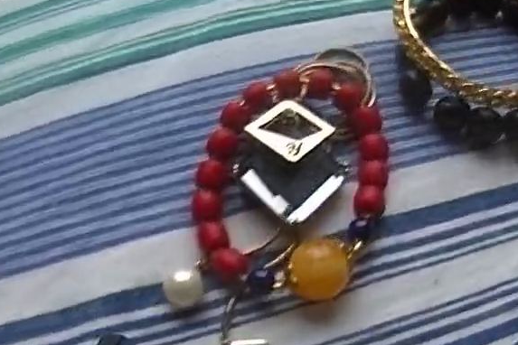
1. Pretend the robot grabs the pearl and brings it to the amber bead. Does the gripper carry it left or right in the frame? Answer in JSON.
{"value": "right"}
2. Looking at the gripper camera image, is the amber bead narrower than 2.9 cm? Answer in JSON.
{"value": true}
